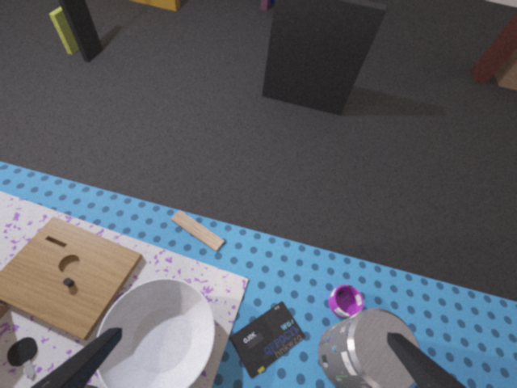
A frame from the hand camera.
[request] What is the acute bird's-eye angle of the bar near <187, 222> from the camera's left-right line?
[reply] 34 deg
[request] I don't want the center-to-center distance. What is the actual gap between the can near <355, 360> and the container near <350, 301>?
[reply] 0.7 centimeters
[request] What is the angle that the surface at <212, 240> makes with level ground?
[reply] 0 deg
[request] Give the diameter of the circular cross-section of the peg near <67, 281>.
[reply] 0.9 centimeters
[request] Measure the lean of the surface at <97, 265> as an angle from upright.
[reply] 90 deg
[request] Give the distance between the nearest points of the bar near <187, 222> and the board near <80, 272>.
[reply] 6.8 centimeters
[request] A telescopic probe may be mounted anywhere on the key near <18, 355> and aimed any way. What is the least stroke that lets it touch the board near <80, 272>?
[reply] 2.0 centimeters
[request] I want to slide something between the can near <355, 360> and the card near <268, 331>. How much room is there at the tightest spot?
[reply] 1.9 centimeters
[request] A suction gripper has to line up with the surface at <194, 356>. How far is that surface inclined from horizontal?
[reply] 39 deg
